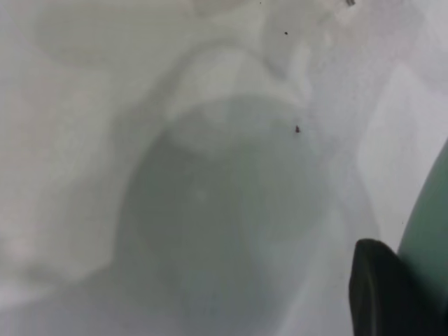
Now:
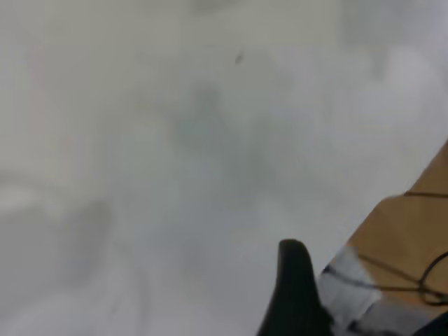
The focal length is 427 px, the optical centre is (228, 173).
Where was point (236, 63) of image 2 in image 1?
[295, 127]
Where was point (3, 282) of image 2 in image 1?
out of view
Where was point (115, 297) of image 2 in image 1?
out of view
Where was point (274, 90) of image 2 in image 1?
[343, 157]
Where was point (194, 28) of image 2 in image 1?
[235, 85]
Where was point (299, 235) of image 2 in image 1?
out of view
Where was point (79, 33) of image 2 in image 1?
[66, 120]
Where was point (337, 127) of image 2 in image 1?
[415, 191]
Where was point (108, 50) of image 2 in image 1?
[119, 142]
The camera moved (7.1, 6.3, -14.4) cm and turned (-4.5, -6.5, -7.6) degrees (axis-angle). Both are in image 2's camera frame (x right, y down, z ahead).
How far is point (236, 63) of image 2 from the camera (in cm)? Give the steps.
In image 1: (295, 127)
Lens distortion: small
With the camera's turn undone = (295, 127) rotated by (4.5, 6.5, 7.6) degrees = (355, 104)
Shift in x = 355 - 236 = 119 px
Pixels from centre = 355 - 228 = 127 px
Depth = (focal length * move right - pixels from centre * move ahead) / shift = (427 * 7.1 - 127 * (-14.4)) / 119 = (3031.7 - (-1828.8)) / 119 = 4860.5 / 119 = 40.8 cm
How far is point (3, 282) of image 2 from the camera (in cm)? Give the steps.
In image 1: out of view, so can't triangulate
Depth by eye ~ 30.4 cm
